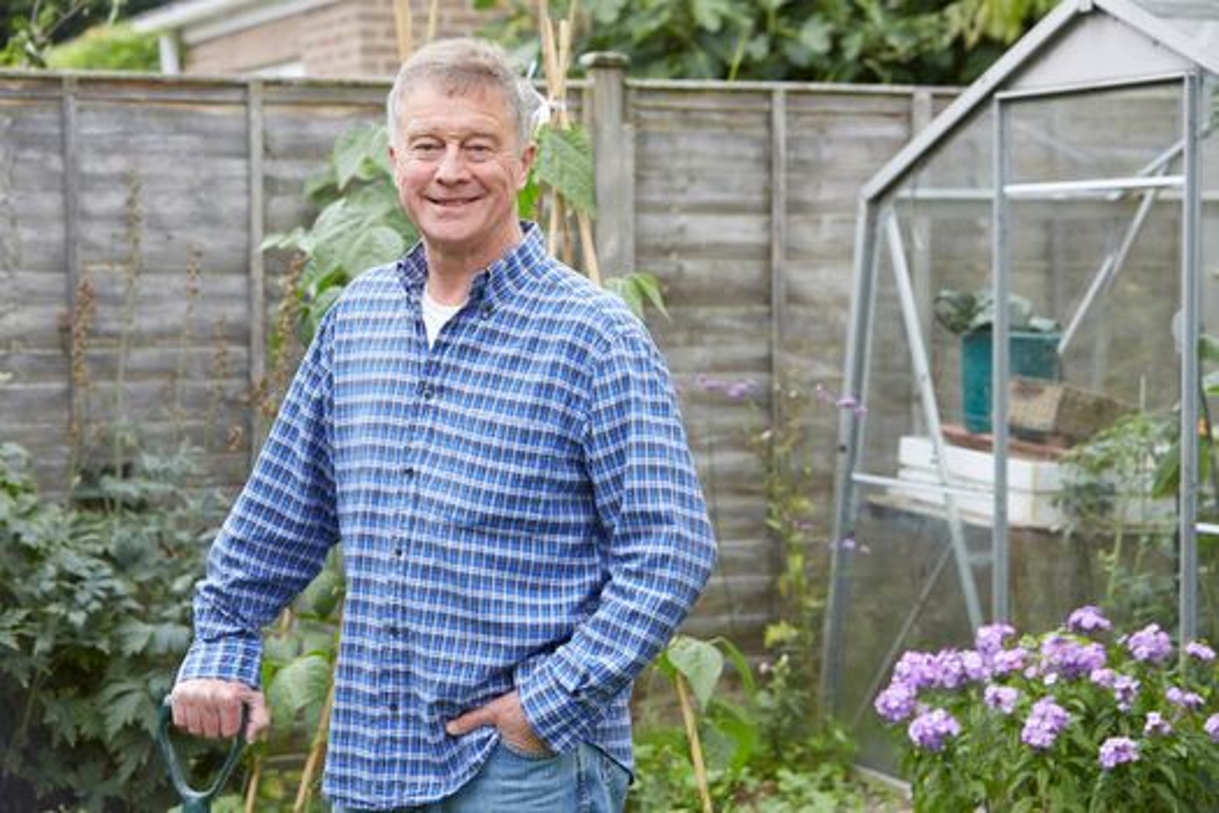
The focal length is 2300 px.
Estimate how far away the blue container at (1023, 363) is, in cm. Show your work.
Edges: (988, 327), (988, 433)
Actual span ≈ 27.4 cm
Span in the image = 433 − 327 = 106 px
Distance from the camera = focal length × actual span ÷ span in the image = 2300 × 27.4 ÷ 106 = 594.5 cm
